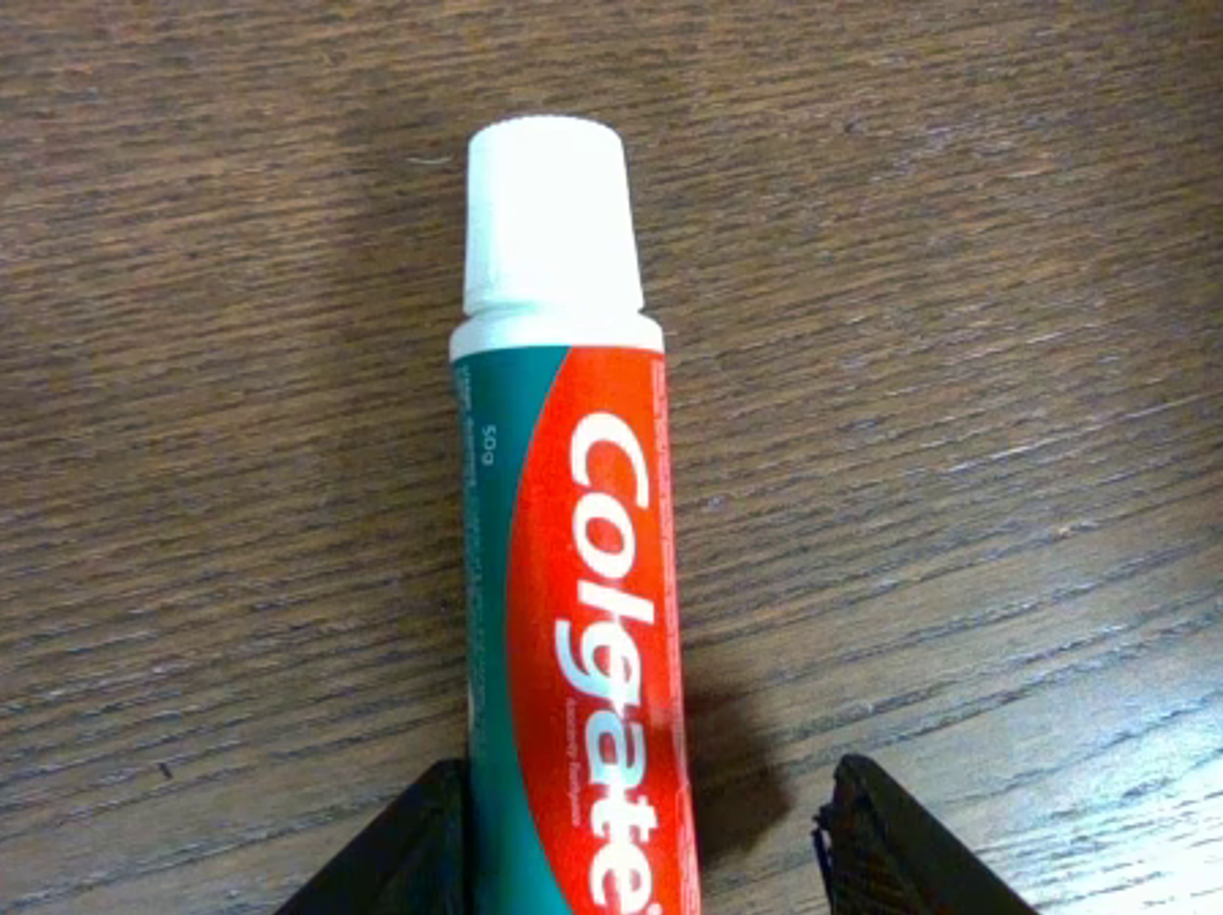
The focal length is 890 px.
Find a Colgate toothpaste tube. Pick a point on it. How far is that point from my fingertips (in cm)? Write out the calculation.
Where the fingertips would meet: pixel (652, 805), depth ≈ 9.5 cm
Colgate toothpaste tube: pixel (584, 826), depth ≈ 7.6 cm
Ahead = object depth − fingertip depth = 7.6 − 9.5 = -1.9 cm
Right of the fingertips ≈ -0.6 cm
Down from the fingertips ≈ -0.5 cm
Distance = √(ahead² + right² + down²) = √((-1.9)² + (-0.6)² + (-0.5)²) = 2.1 cm
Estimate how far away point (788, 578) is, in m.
0.105
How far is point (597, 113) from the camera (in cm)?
10.4
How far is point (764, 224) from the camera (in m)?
0.106
